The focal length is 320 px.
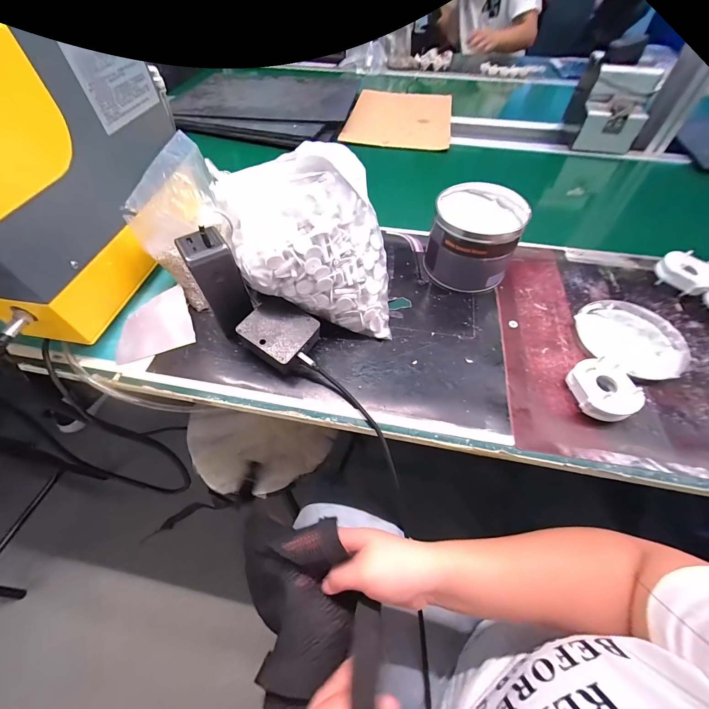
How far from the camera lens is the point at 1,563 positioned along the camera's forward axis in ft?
2.683

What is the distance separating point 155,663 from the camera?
0.819 metres

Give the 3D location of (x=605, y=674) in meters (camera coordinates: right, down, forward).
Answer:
(0.156, 0.199, 0.199)

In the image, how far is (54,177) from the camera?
1.098ft

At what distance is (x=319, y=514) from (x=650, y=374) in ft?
1.547

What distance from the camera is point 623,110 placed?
0.730 metres

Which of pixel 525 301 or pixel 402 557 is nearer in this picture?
pixel 402 557

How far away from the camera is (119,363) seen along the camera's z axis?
1.359 feet

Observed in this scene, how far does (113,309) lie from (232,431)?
0.330 metres

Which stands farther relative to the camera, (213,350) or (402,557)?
(213,350)

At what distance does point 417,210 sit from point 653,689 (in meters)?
0.635

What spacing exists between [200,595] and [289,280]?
3.297 feet

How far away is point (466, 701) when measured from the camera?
299 mm

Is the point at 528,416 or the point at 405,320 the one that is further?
the point at 405,320

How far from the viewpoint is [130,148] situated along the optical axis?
426mm

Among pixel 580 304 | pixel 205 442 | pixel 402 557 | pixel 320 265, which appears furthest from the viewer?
pixel 205 442

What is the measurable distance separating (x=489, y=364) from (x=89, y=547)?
1144mm

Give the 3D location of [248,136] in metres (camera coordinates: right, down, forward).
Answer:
(-0.270, -0.555, 0.814)

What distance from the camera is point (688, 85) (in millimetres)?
725

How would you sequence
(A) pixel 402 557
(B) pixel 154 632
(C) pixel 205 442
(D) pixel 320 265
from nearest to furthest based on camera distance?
(A) pixel 402 557, (D) pixel 320 265, (C) pixel 205 442, (B) pixel 154 632

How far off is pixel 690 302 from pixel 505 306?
32.2 centimetres

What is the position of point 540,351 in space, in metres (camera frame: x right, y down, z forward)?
(0.245, -0.004, 0.421)

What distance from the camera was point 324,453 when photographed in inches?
25.17
